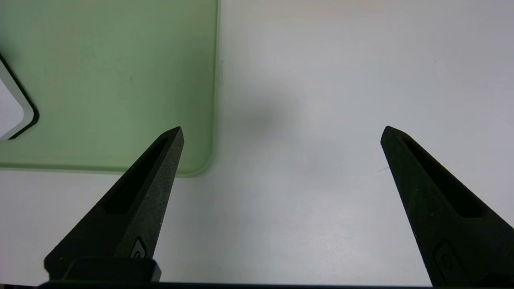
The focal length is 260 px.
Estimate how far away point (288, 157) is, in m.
0.30
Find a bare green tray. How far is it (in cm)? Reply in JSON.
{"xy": [111, 59], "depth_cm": 31.9}
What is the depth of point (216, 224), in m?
0.31
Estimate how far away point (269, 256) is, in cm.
30.1
